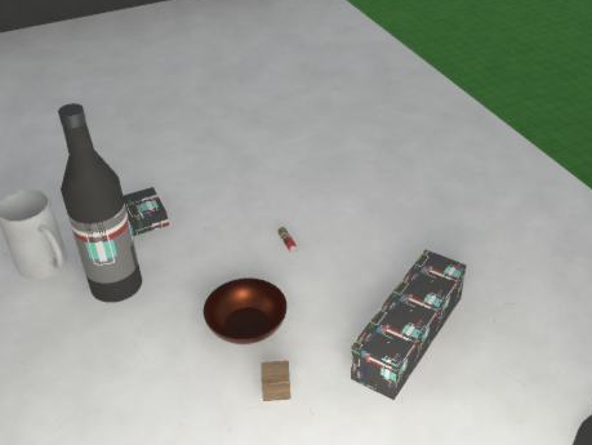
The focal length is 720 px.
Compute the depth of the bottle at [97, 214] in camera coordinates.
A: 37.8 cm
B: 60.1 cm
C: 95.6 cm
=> C
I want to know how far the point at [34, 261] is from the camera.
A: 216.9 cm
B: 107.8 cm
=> B
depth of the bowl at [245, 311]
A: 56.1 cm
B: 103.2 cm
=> B
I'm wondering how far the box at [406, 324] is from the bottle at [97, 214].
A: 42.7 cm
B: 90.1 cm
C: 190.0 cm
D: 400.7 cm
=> A
